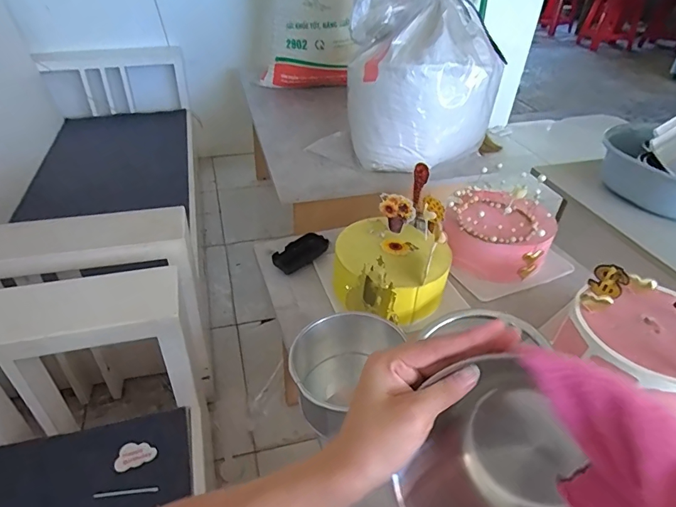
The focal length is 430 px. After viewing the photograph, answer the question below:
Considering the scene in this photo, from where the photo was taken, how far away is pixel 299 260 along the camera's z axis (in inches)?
29.96

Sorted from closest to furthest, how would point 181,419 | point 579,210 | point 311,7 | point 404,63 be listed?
1. point 181,419
2. point 404,63
3. point 579,210
4. point 311,7

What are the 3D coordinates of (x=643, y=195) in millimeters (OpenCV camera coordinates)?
(727, -139, 1096)

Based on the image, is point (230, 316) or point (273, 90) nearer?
point (230, 316)

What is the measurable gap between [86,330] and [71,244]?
203 mm

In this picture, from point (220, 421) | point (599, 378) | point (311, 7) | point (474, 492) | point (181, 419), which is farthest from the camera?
point (311, 7)

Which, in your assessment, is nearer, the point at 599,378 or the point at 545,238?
the point at 599,378

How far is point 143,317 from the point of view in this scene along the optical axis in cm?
58.7

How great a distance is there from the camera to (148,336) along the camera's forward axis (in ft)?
1.992

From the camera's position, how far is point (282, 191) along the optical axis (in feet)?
3.333

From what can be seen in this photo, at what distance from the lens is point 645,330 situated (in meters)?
0.568

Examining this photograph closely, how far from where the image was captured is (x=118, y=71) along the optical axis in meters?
1.666

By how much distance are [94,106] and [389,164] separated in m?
1.322

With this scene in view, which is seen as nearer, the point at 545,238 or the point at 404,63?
the point at 545,238

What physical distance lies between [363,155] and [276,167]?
0.721ft

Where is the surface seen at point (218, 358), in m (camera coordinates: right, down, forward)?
(-0.354, 0.309, 1.225)

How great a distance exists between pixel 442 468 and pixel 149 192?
150.4 cm

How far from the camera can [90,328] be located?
569 millimetres

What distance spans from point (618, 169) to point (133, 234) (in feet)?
3.688

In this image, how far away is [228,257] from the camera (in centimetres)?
150.0

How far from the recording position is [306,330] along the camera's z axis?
55.7cm

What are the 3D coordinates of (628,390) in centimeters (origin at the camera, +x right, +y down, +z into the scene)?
(14.9, 7.1, 23.4)

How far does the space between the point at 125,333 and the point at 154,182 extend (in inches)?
44.13
